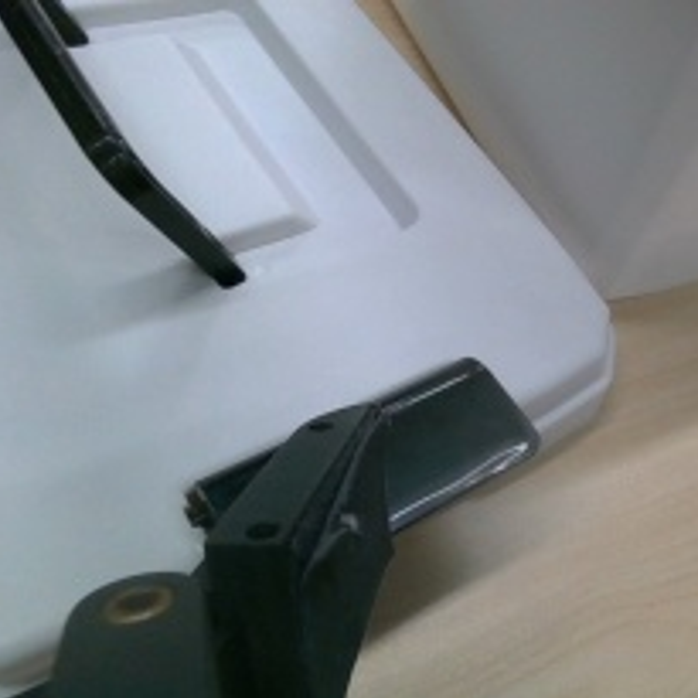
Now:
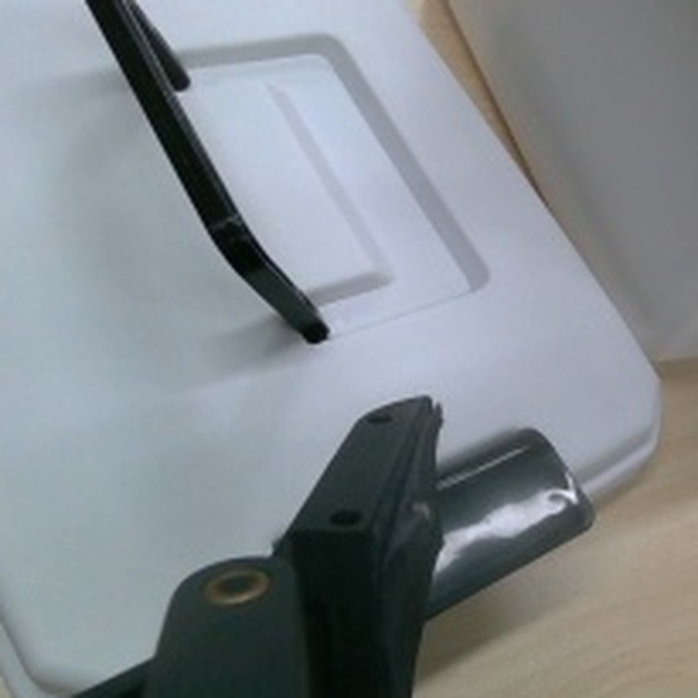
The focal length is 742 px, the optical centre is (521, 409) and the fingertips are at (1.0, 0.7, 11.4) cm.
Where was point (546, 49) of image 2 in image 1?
out of view
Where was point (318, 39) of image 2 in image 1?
out of view
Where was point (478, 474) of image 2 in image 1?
[413, 408]
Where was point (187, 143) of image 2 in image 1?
[69, 81]
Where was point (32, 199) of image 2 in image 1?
out of view
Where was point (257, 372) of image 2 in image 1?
[164, 319]
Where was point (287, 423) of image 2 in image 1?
[200, 370]
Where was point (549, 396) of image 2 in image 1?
[492, 331]
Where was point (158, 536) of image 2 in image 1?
[55, 495]
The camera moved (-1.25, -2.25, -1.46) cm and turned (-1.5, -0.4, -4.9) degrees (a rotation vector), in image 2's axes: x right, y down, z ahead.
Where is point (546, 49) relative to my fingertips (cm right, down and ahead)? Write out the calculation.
Same point in image 1: out of view, so can't triangulate
Estimated depth ≈ 24.6 cm
Right of the camera = (x − centre x) × depth / focal length = (546 − 521) × 24.6 / 742 = 0.8 cm
Down from the camera = (y − centre y) × depth / focal length = (49 − 409) × 24.6 / 742 = -11.9 cm
Offset = (right, down, depth) − fingertips = (0.8, -11.9, 24.6) − (1.0, 0.7, 11.4) = (-0.2, -12.6, 13.2) cm
Is that point where the fingertips would close? no
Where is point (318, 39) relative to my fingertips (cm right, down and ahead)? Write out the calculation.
Same point in image 1: out of view, so can't triangulate
Estimated depth ≈ 24.5 cm
Right of the camera = (x − centre x) × depth / focal length = (318 − 521) × 24.5 / 742 = -6.7 cm
Down from the camera = (y − centre y) × depth / focal length = (39 − 409) × 24.5 / 742 = -12.2 cm
Offset = (right, down, depth) − fingertips = (-6.7, -12.2, 24.5) − (1.0, 0.7, 11.4) = (-7.7, -12.9, 13.1) cm
Is that point where the fingertips would close? no
